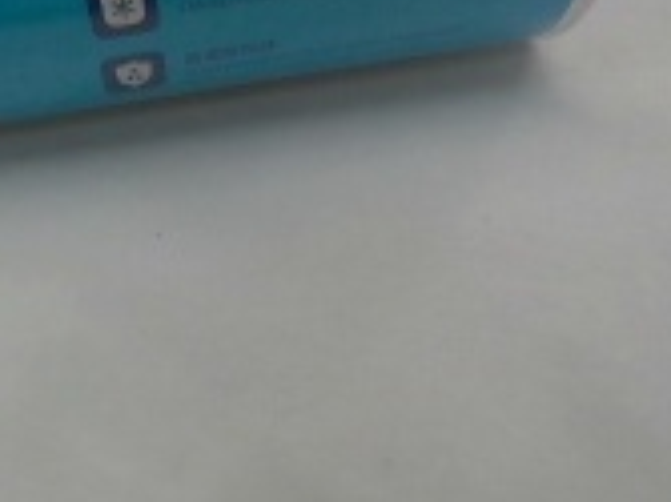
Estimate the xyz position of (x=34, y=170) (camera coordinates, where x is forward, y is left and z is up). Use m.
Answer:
(0.173, 0.061, 0.016)

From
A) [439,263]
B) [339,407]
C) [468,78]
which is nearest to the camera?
[339,407]

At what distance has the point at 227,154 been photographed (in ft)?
0.591

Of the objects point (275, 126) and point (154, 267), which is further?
point (275, 126)

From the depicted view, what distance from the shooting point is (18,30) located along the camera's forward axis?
14.9 centimetres

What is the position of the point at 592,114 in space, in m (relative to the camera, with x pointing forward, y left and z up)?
(0.197, -0.055, 0.029)

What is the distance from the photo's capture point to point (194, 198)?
0.172m

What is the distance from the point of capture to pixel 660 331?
0.531ft

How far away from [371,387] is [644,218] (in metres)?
0.069

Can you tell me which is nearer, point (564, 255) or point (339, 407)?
point (339, 407)

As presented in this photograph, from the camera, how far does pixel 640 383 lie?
15.4 centimetres

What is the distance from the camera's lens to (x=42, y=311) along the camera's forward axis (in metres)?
0.152

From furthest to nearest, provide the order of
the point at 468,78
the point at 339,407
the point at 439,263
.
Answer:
the point at 468,78 > the point at 439,263 > the point at 339,407

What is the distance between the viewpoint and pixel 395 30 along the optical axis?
0.564 feet

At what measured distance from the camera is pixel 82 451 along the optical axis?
13.6 centimetres

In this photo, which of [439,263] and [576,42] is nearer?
[439,263]

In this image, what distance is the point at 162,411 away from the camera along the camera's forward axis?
0.465ft

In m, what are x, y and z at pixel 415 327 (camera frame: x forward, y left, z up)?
(0.157, -0.014, -0.014)

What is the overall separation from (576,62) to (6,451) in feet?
0.492

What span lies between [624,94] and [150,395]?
12.6 cm

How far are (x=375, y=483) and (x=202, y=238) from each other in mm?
58

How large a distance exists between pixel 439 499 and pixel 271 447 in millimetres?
28

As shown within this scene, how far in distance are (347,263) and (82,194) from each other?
2.12 inches
